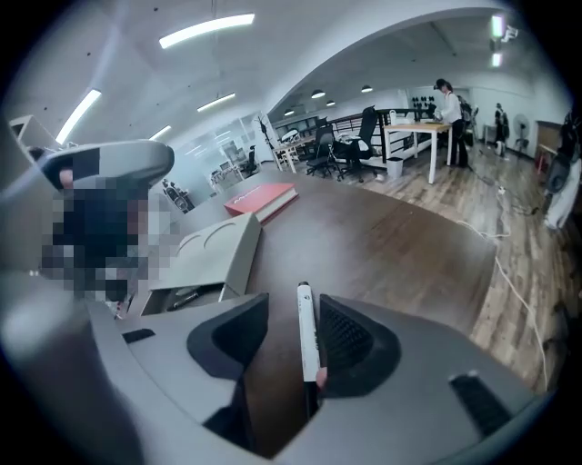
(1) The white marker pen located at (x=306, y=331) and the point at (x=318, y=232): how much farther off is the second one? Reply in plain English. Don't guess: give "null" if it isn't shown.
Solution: Seen from the camera, the point at (x=318, y=232) lies further off than the white marker pen located at (x=306, y=331) by about 5.2 inches.
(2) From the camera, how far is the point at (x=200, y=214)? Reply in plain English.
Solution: The point at (x=200, y=214) lies at roughly 26.5 inches from the camera.
